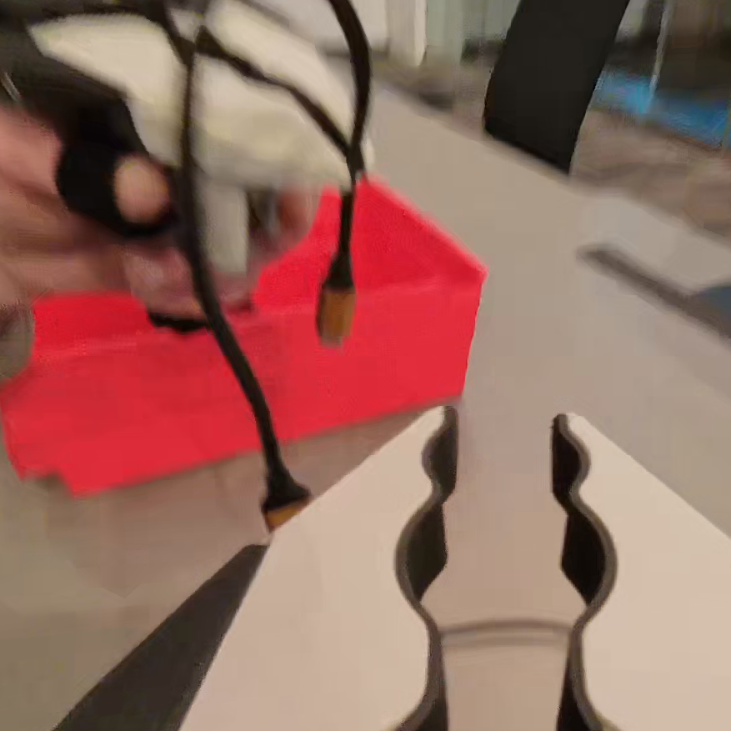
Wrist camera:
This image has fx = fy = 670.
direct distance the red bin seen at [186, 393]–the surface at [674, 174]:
133.1 inches
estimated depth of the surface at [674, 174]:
127.5 inches
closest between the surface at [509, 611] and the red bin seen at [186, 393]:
The surface at [509, 611]
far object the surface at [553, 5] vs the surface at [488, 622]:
The surface at [553, 5]
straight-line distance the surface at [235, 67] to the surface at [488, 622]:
10.3 inches
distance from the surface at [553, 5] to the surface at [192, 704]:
59.7 inches
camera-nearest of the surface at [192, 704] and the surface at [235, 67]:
The surface at [192, 704]
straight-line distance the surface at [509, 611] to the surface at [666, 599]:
11.1 inches
